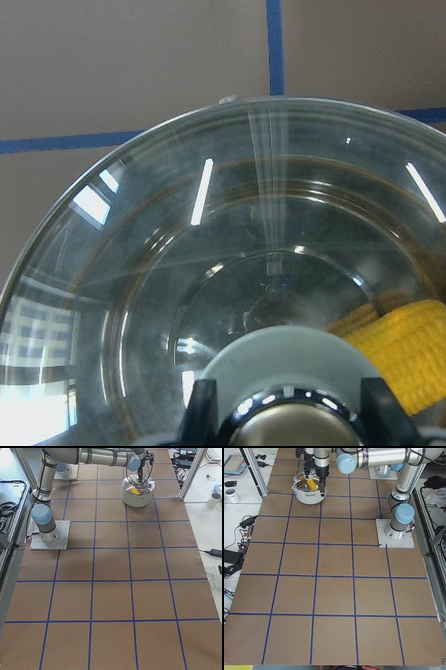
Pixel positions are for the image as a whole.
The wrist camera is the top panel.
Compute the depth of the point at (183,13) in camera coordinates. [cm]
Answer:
34.3 cm
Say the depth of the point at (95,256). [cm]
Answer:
23.3 cm
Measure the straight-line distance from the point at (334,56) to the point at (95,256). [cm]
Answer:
21.2 cm
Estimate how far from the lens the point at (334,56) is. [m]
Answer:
0.326 m
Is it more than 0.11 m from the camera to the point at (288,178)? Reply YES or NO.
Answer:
YES
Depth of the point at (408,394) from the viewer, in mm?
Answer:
216 mm
